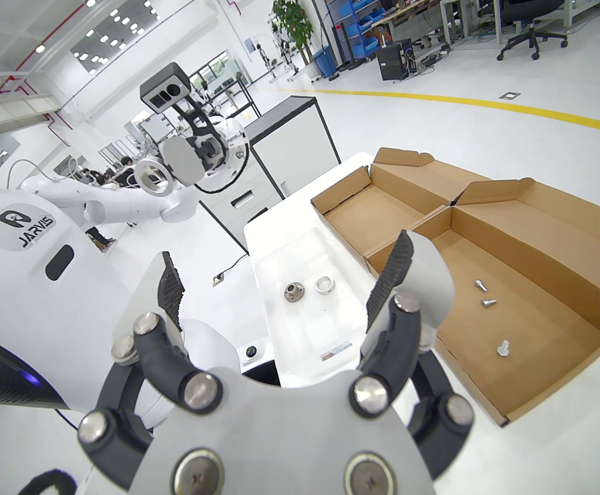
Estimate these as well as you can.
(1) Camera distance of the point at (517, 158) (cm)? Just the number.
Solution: 135.3
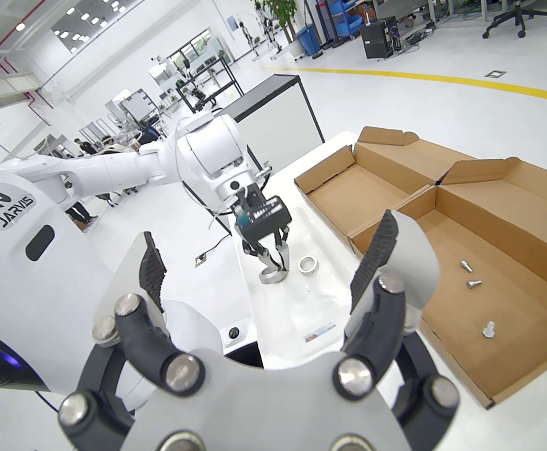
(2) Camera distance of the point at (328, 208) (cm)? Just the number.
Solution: 66.9
